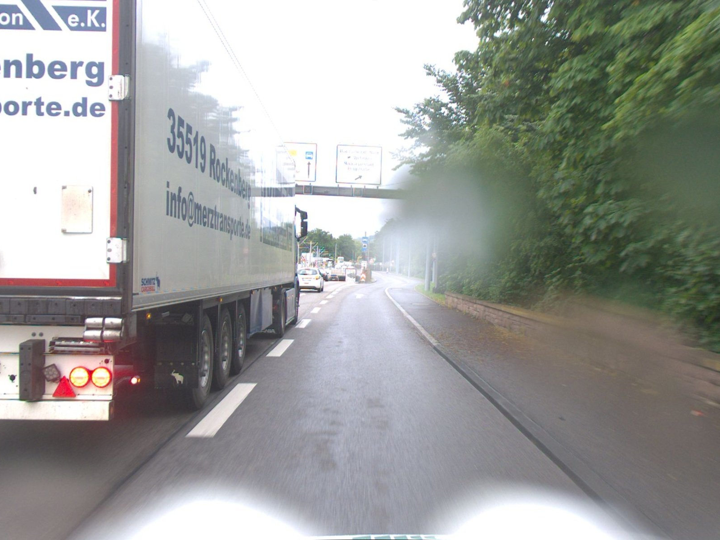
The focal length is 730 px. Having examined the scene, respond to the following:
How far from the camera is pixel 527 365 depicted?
11.2m

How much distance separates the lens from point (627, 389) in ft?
28.9

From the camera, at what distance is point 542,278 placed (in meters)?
19.6

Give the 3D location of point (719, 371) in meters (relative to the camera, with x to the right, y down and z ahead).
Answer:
(3.69, 1.00, 7.40)

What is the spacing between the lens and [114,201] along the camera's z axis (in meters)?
4.45

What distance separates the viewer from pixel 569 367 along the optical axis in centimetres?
1070

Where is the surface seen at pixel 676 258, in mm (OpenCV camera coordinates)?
(4264, -141, 9711)

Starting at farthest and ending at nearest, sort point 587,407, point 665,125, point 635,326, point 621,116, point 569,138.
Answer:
point 569,138, point 635,326, point 621,116, point 665,125, point 587,407

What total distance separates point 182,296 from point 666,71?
698cm

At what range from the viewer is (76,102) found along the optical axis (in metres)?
4.19

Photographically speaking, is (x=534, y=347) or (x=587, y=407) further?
(x=534, y=347)

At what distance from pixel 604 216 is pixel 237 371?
601 cm

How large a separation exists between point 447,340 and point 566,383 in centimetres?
599

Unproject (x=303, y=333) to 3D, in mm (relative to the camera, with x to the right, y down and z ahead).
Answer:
(-1292, 1398, 16813)

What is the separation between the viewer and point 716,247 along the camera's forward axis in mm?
8529

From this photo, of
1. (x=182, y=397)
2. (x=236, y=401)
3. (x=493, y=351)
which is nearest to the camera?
(x=182, y=397)

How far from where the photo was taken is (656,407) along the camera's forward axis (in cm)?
772

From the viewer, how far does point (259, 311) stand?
39.4 ft

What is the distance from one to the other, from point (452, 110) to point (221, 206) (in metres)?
22.3

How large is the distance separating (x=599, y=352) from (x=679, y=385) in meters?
2.83

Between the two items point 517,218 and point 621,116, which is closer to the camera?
point 621,116

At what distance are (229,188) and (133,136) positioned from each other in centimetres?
387

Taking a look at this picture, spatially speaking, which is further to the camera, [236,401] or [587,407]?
[236,401]
